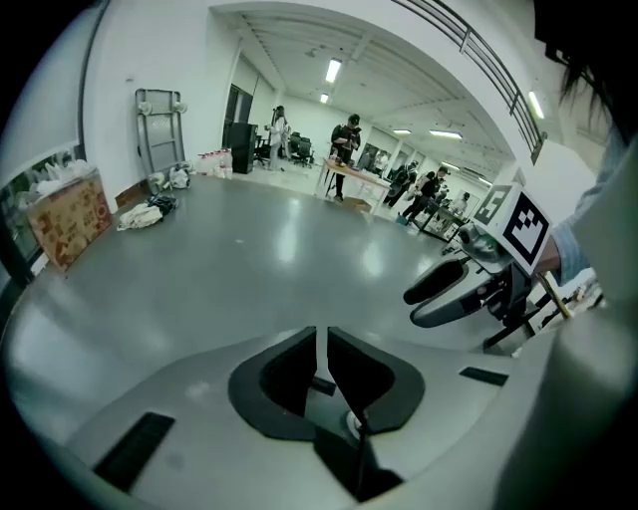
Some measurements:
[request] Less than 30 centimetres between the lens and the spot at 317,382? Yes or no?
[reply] No.
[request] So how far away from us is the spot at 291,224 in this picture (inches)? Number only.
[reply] 51.2
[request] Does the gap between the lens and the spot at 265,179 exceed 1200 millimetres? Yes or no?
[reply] Yes.
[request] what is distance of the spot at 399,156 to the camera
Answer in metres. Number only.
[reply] 5.727
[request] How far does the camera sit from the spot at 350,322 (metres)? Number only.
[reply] 0.738
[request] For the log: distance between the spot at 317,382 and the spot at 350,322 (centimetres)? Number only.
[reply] 34.2
